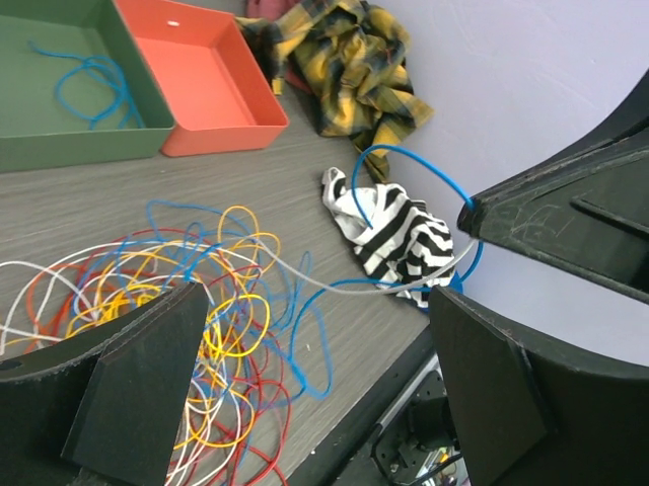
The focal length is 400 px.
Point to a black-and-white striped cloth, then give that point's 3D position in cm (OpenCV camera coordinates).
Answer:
(401,238), at (11.7, -1.0, 61.7)

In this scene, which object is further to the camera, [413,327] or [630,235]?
[413,327]

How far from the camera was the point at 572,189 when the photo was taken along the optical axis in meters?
0.135

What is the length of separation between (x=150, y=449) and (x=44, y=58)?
0.503 metres

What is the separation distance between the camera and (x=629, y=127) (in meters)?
0.148

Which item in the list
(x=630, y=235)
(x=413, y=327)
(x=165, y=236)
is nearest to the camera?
(x=630, y=235)

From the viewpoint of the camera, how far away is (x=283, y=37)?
0.591m

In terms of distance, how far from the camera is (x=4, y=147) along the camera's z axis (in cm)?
33.2

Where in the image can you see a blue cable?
[91,81]

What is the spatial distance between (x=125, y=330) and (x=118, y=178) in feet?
1.302

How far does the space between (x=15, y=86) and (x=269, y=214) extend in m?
0.309

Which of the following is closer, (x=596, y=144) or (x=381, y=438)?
(x=596, y=144)

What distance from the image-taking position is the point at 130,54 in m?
0.462

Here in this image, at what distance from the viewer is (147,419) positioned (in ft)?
0.327

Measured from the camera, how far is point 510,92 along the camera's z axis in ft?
2.142

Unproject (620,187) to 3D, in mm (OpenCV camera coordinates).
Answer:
(103, -20, 137)

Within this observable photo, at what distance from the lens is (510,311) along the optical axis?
755 mm

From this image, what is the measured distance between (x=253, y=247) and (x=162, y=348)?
1.349ft

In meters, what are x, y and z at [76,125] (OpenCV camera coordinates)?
(-0.271, -0.131, 0.428)
